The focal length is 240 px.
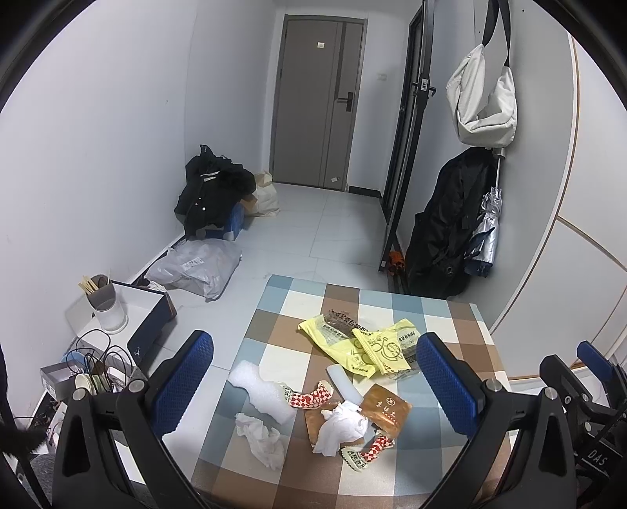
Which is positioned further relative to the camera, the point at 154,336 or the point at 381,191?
the point at 381,191

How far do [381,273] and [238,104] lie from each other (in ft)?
5.236

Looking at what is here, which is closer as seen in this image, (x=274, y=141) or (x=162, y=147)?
(x=162, y=147)

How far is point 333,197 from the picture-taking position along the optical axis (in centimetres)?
224.4

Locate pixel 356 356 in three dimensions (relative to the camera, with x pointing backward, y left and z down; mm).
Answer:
(-306, -60, 119)

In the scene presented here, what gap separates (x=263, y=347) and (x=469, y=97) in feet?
2.214

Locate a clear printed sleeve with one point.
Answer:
(345,319)

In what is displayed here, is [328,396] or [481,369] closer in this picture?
[328,396]

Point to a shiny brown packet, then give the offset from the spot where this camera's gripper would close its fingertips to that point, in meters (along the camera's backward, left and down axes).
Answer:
(386,411), offset (-0.112, -0.089, 0.138)

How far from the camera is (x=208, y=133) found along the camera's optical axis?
48.33 inches

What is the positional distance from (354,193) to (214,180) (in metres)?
1.658

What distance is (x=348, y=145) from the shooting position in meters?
2.194

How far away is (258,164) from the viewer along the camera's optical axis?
226.8 centimetres

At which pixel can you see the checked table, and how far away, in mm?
(463, 325), 382 mm

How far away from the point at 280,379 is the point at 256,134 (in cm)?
227.5

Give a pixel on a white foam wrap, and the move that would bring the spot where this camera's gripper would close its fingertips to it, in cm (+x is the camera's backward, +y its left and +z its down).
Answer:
(259, 392), offset (-10.8, 5.9, 10.4)

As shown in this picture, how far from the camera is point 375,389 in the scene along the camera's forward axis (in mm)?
275

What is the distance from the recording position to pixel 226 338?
31.54 inches

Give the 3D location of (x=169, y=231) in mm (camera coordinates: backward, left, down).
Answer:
(-1094, 742, -188)

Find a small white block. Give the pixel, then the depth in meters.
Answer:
[345,382], 0.276 meters

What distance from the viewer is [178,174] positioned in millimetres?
1063

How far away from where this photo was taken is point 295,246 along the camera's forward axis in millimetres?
1384
